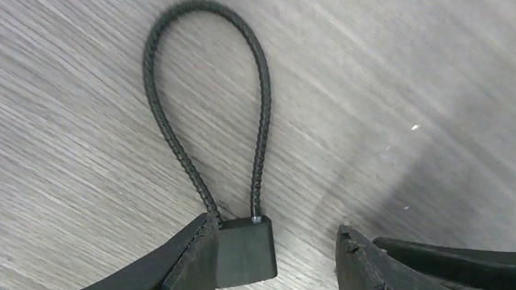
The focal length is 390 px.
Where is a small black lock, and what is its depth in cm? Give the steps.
Location: (245, 245)
Edge pixels: (240, 218), (247, 284)
Span in the image = √((247 - 240)² + (284 - 218)²) = 66 px
True span ≈ 3.4 cm
Distance = focal length · true span / span in the image = 390 · 3.4 / 66 = 20.1 cm
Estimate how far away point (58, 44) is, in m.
0.18
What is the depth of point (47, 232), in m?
0.20
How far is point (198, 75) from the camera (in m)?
0.20
